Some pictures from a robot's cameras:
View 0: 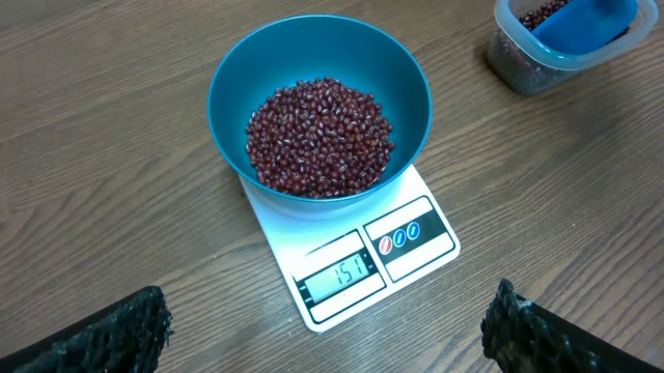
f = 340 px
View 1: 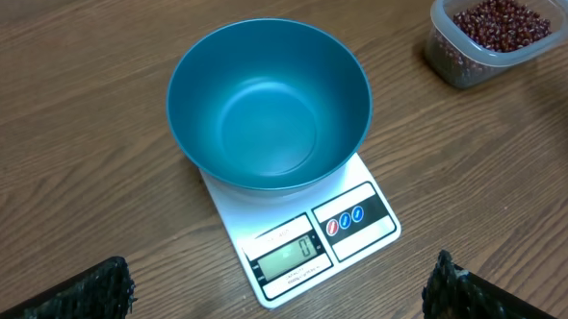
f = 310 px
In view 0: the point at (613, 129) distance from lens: 376 millimetres
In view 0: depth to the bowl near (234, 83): 275 millimetres
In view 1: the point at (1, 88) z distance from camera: 368 millimetres
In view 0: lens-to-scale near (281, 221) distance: 297 millimetres
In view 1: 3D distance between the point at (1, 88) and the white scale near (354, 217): 431 millimetres
